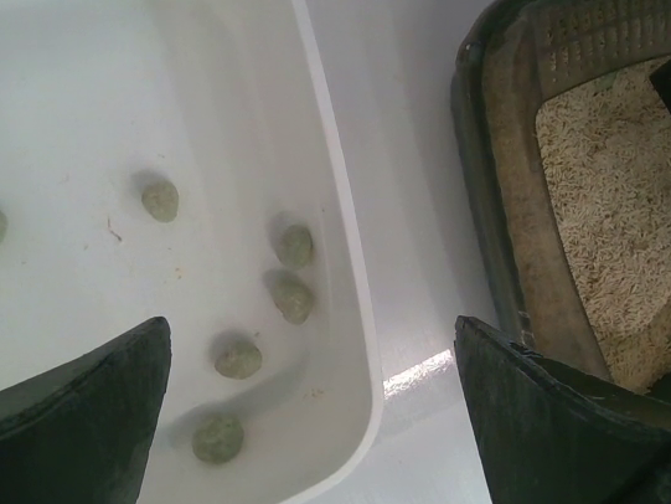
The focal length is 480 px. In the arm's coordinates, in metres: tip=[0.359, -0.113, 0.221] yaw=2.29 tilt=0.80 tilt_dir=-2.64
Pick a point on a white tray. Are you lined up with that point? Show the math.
White tray: pixel (71, 85)
Where the gripper would land if it went straight down: (253, 267)
Offset right in the image ≈ -0.114 m
Offset up in the image ≈ 0.120 m
Image right, in the arm's axes = (cos(yaw), sin(yaw)) = (cos(2.29), sin(2.29)) = (-0.659, 0.752)
Image up, in the arm's axes = (-sin(yaw), cos(yaw)) = (-0.752, -0.659)
Move = offset right × image right + offset up × image up = -0.114 × (-0.659, 0.752) + 0.120 × (-0.752, -0.659) = (-0.015, -0.165) m
New position = tip + move = (0.359, -0.113) + (-0.015, -0.165) = (0.344, -0.278) m
Distance to move = √((-0.015)² + (-0.165)²) = 0.166 m
Lined up (within 0.02 m)? 0.166 ≥ 0.02, so no
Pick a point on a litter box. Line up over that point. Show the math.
Litter box: pixel (572, 26)
Where the gripper would land if it went straight down: (253, 267)
Offset right in the image ≈ 0.204 m
Offset up in the image ≈ 0.159 m
Image right, in the arm's axes = (cos(yaw), sin(yaw)) = (cos(2.29), sin(2.29)) = (-0.659, 0.752)
Image up, in the arm's axes = (-sin(yaw), cos(yaw)) = (-0.752, -0.659)
Move = offset right × image right + offset up × image up = 0.204 × (-0.659, 0.752) + 0.159 × (-0.752, -0.659) = (-0.254, 0.049) m
New position = tip + move = (0.359, -0.113) + (-0.254, 0.049) = (0.105, -0.064) m
Distance to move = √((-0.254)² + 0.049²) = 0.259 m
Lined up before moving (within 0.02 m)? 0.259 ≥ 0.02, so no
